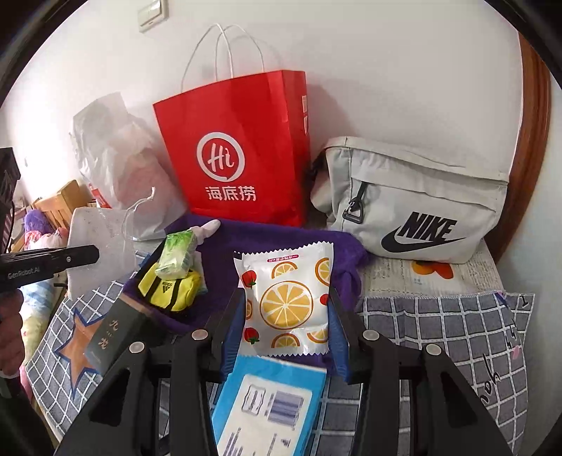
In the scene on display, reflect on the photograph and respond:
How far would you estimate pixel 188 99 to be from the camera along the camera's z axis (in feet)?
0.80

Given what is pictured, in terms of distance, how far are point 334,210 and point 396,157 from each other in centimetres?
12.9

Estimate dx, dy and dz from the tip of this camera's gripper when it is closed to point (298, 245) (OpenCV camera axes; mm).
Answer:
(20, -26, 220)

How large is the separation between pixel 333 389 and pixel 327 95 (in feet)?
1.42

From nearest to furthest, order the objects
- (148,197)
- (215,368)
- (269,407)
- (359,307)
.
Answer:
(215,368) < (269,407) < (359,307) < (148,197)

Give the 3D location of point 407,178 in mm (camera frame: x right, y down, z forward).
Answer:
(166, -82, 252)

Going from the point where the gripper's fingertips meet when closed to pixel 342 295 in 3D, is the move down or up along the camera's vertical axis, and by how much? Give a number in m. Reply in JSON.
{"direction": "down", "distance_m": 0.034}

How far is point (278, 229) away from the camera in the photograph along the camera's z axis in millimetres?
353

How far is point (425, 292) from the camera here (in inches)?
10.65

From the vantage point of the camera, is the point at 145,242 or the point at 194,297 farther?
the point at 145,242

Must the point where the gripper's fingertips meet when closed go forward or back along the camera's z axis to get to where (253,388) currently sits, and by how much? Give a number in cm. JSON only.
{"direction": "forward", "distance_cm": 2.8}

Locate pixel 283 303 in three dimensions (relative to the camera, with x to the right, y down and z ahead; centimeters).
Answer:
(-0.1, 3.4, 10.9)

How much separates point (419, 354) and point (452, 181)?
0.939 ft

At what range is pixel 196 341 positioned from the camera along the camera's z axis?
7.1 centimetres

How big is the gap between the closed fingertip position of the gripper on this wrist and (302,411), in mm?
111

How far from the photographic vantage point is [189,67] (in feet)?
0.98

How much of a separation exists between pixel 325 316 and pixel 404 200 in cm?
23.4

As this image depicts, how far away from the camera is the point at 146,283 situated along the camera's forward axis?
0.28 metres

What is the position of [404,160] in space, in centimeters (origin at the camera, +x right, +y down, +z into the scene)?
(16.0, -10.5, 24.8)

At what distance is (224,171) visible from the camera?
31.9 centimetres

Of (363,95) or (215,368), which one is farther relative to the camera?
(363,95)

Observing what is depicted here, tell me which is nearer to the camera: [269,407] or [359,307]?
[269,407]

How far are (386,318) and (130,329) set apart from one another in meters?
0.33

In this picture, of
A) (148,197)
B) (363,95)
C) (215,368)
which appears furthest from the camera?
(148,197)

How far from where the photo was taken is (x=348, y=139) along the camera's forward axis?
26.6 cm

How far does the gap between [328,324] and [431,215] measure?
0.26 m

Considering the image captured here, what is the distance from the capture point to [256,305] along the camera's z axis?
0.11 m
